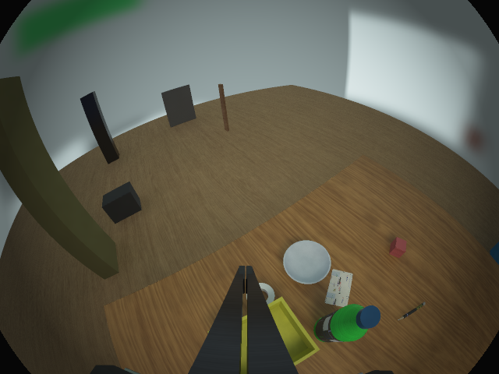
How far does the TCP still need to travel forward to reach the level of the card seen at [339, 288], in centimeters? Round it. 16cm.
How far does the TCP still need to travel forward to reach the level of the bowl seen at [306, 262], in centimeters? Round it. 22cm.
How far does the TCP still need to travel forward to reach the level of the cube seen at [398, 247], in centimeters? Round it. 17cm.
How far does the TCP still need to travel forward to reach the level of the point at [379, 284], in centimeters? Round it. 14cm.
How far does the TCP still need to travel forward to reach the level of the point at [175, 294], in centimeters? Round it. 18cm.
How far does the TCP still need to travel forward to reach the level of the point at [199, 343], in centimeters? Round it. 9cm.
